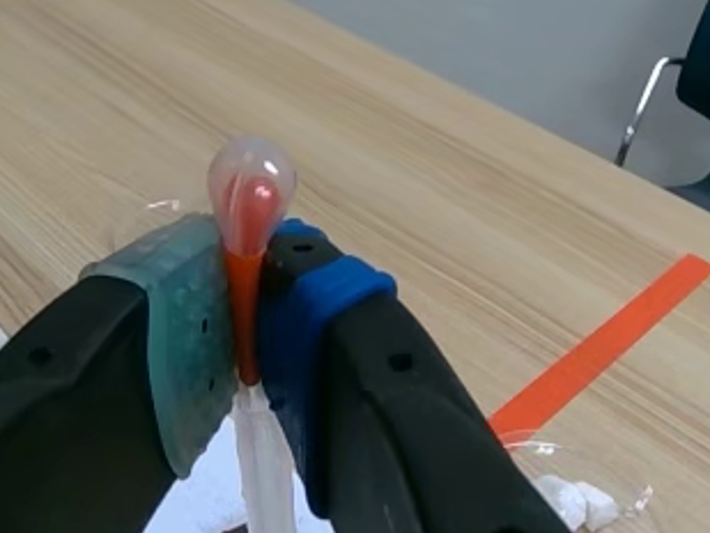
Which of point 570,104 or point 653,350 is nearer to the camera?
point 653,350

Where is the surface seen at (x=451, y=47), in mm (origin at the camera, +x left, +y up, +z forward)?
(-138, 316, 1290)

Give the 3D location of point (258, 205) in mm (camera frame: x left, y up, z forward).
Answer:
(13, 8, 116)

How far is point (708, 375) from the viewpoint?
0.492m

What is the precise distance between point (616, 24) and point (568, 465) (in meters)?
0.954

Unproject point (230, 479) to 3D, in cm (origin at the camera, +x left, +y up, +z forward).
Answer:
(5.3, -9.0, 38.2)

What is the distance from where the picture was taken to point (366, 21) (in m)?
1.278

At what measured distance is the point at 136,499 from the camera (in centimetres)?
10.1

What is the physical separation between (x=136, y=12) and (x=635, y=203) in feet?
1.431

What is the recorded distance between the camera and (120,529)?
0.322 feet

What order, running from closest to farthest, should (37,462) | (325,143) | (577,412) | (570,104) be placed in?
(37,462) → (577,412) → (325,143) → (570,104)

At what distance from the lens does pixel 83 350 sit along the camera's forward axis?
0.088 m

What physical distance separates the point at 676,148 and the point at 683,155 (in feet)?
0.051

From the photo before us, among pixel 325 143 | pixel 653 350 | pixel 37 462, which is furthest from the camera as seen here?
pixel 325 143

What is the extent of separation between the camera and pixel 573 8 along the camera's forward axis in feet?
4.032

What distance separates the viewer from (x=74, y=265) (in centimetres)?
47.8

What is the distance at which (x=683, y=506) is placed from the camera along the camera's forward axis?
0.413 m

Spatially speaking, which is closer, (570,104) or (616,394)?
(616,394)

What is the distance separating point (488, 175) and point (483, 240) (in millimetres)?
83

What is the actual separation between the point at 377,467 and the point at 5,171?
50.5 centimetres

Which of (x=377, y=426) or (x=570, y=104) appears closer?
(x=377, y=426)

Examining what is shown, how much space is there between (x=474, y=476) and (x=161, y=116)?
1.900ft

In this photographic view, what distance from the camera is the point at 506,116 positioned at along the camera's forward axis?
708 millimetres
